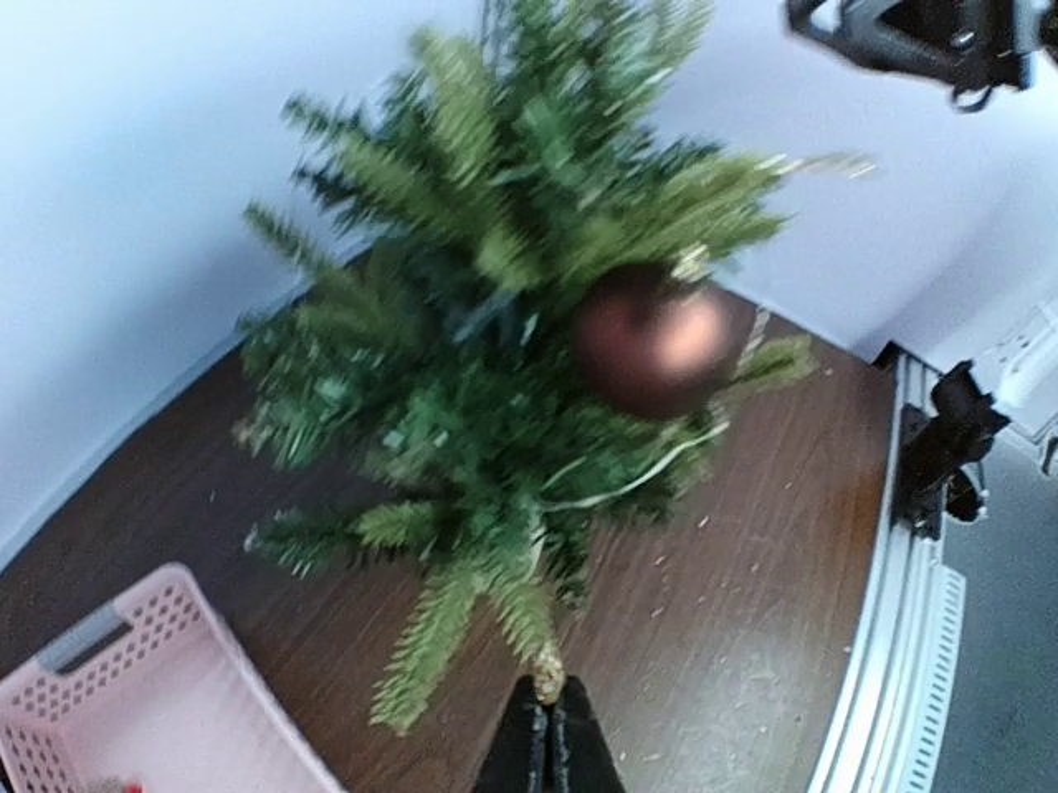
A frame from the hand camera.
Query: Between the pink basket at (144, 694) and the image centre, which has the smaller pixel x-coordinate, the object or the centre?
A) the object
B) the centre
Result: A)
Query: If the camera had to face the pink basket at (144, 694) squarely, which way would it rotate, left or right?
A) left
B) right
Result: A)
